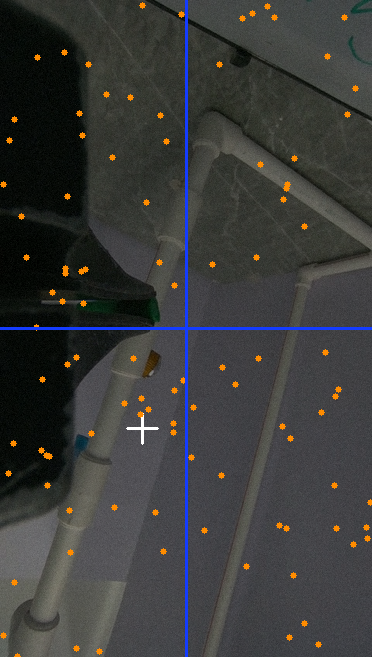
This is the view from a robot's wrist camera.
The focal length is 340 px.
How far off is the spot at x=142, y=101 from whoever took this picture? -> Around 41.2 cm.
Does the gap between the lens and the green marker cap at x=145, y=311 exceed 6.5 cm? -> Yes.
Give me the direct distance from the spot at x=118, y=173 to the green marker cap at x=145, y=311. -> Around 54.1 cm.
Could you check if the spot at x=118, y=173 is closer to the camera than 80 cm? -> Yes.
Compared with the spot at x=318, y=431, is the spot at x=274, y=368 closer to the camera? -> No.
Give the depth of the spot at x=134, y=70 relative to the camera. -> Around 37.2 cm.
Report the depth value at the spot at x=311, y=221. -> Around 55.9 cm.
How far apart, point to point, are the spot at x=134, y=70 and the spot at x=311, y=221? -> Around 34.8 cm.
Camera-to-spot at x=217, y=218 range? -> Around 63.7 cm.
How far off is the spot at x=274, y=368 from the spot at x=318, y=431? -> Around 16.9 cm.
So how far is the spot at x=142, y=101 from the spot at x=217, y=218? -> Around 26.3 cm.
